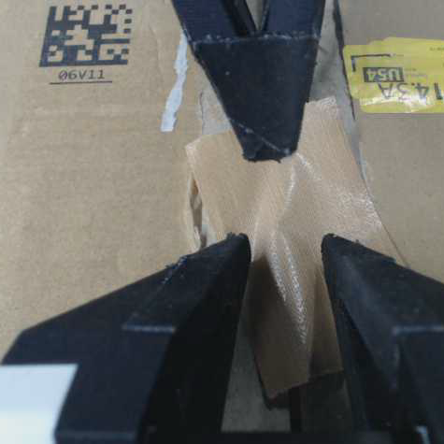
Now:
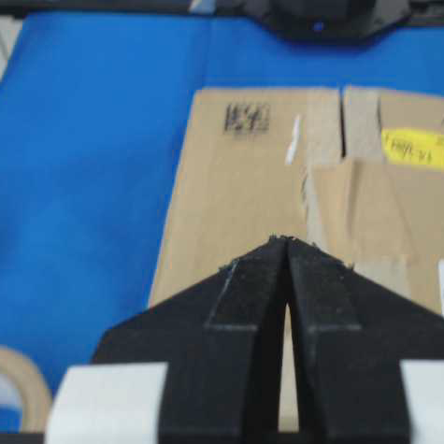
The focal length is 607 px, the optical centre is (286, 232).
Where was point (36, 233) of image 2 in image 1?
out of view
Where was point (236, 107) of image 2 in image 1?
[67, 14]
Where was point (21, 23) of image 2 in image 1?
out of view
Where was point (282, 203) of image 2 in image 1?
[156, 235]
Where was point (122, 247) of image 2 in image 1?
out of view
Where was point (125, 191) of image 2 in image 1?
out of view
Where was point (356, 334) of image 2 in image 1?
on the gripper
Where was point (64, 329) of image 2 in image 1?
out of view
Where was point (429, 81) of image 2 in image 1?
out of view
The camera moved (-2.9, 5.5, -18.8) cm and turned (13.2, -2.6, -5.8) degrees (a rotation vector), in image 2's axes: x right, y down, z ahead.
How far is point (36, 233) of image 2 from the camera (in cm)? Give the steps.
Same point in image 1: out of view, so can't triangulate
Depth by eye ≈ 47.9 cm
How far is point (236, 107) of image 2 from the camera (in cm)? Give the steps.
Same point in image 1: (67, 14)
Lens distortion: small
Corrected for the turn = (67, 14) rotated by (-13.2, 2.6, 5.8) degrees = (124, 146)
Disparity in x = 124 - 236 = -112 px
Pixels from centre = 124 - 286 = -162 px
Depth = (focal length * move right - pixels from centre * move ahead) / disparity = (607 * (-2.9) - (-162) * (-18.8)) / (-112) = (-1760.3 - 3045.6) / (-112) = -4805.9 / (-112) = 42.9 cm
